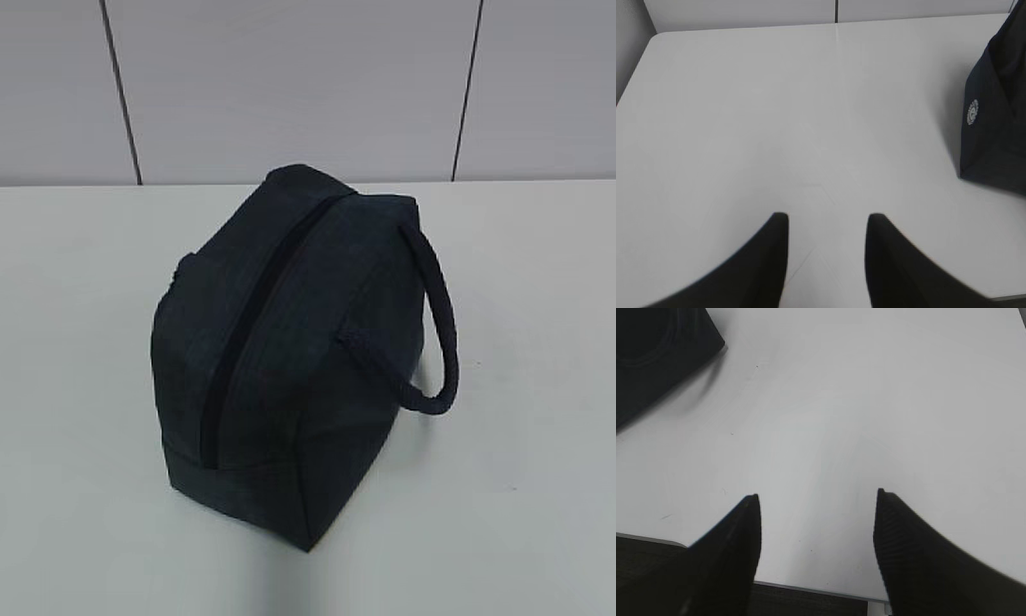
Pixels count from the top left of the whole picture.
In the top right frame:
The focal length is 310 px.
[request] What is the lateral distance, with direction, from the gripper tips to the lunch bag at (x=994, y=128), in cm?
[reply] 19.0 centimetres right.
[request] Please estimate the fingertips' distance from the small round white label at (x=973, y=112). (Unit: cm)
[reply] 36.6 centimetres.
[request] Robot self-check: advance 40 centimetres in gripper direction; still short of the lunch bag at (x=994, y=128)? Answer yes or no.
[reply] No.
